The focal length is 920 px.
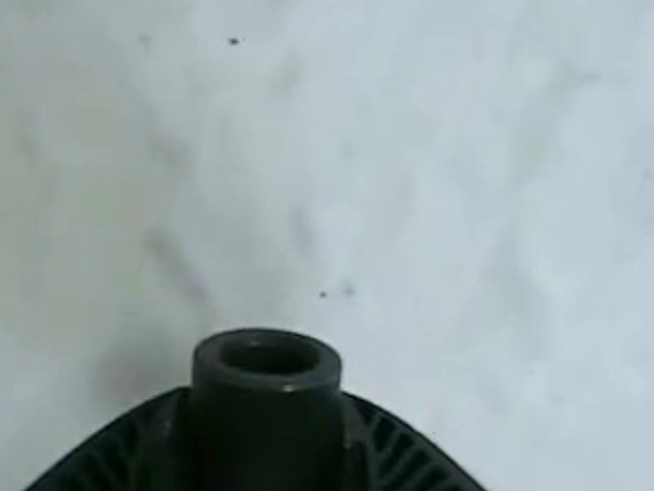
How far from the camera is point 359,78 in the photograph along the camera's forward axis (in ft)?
0.476

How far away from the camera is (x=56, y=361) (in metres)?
0.153

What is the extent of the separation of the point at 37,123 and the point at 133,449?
0.057 metres

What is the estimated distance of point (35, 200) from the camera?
147 millimetres

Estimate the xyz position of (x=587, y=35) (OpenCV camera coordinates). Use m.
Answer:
(0.040, -0.032, 0.144)

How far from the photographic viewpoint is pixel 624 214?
152 millimetres

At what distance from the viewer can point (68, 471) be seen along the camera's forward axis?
0.111m

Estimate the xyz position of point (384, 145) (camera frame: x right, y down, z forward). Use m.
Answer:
(0.009, -0.016, 0.148)

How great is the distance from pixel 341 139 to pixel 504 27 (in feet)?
0.098

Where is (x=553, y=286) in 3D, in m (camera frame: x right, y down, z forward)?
(0.038, 0.007, 0.155)

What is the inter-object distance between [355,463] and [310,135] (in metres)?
0.053

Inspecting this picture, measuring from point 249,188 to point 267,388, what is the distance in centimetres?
4.3

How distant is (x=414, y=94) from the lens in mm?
146

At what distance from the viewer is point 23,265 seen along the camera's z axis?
149mm

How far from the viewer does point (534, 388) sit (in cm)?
15.9

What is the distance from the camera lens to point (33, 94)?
144mm
